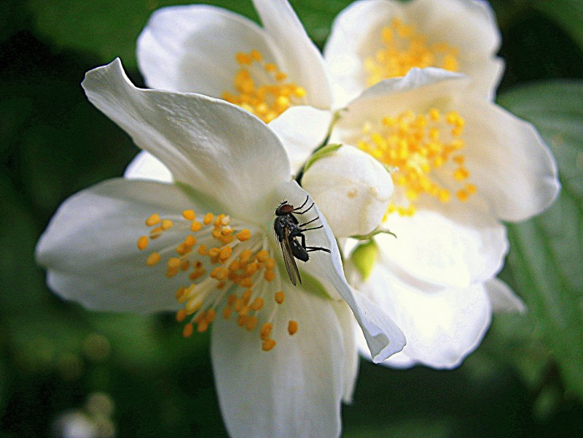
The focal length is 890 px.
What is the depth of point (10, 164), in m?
0.099
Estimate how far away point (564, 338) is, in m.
0.085
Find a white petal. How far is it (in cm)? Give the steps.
Location: (196, 139)
Edge pixels: (85, 77), (276, 185)
Size in pixels = sqrt((276 - 85)^2 + (185 - 77)^2) = 219 px
True size: about 1.6 cm
Depth = focal length * true size / size in pixels = 890 * 1.6 / 219 = 6.5 cm
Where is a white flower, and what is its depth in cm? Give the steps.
Location: (444, 206)
Edge pixels: (442, 70), (447, 366)
Size in pixels = sqrt((447 - 442)^2 + (366 - 70)^2) = 296 px
True size: about 2.5 cm
Depth = focal length * true size / size in pixels = 890 * 2.5 / 296 = 7.5 cm
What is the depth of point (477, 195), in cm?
7.9
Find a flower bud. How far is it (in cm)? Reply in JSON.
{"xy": [349, 190], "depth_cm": 6.6}
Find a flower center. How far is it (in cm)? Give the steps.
Location: (217, 271)
Edge pixels: (150, 217), (293, 333)
Size in pixels = sqrt((293 - 150)^2 + (333 - 217)^2) = 184 px
True size: about 1.5 cm
Depth = focal length * true size / size in pixels = 890 * 1.5 / 184 = 7.3 cm
